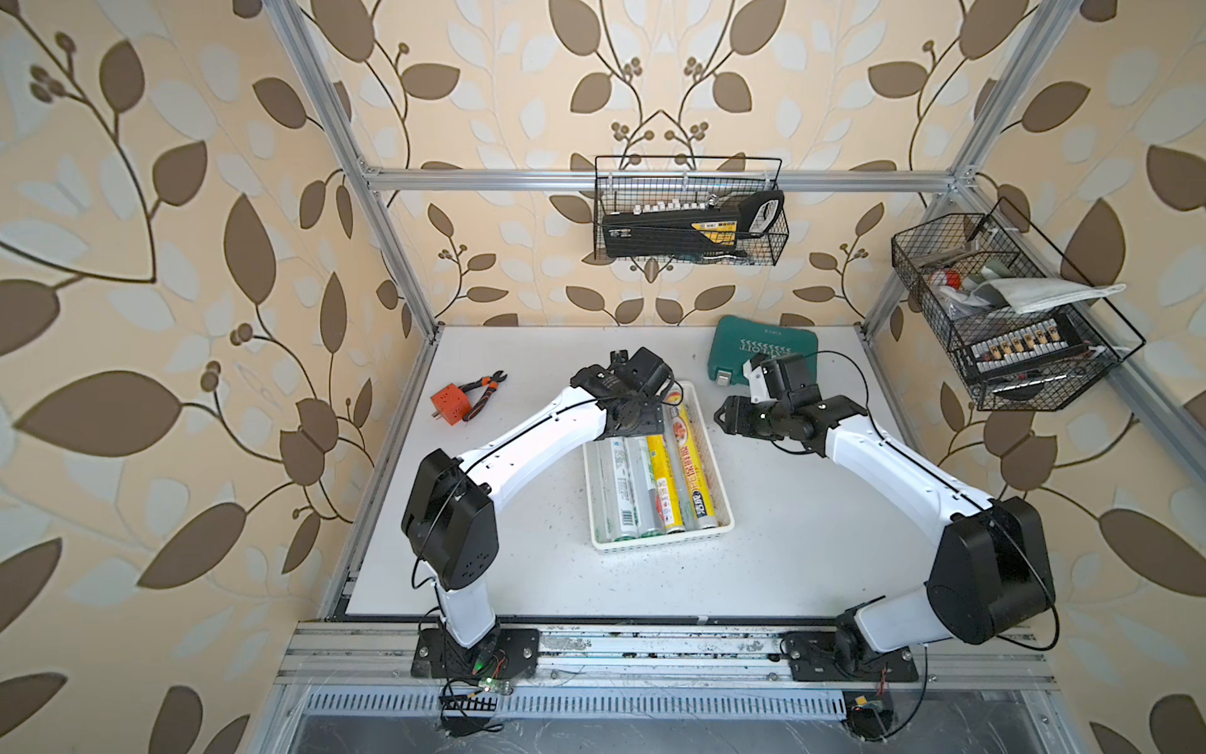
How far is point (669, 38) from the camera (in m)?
0.766
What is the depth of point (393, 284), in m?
1.110
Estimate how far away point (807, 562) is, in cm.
86.4
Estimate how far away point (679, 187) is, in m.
0.925
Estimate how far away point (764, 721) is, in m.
0.703
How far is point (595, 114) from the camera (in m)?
0.849
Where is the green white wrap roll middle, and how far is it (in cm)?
(602, 485), 89.1 cm
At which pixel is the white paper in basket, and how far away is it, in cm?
(1024, 296), 64.5 cm
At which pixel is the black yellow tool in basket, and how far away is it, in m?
(717, 225), 0.823 m
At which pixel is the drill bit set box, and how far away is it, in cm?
(1044, 340), 66.7 cm
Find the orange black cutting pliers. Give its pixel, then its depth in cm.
(491, 383), 110.1 cm
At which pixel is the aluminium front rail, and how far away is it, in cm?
(313, 656), 76.3 cm
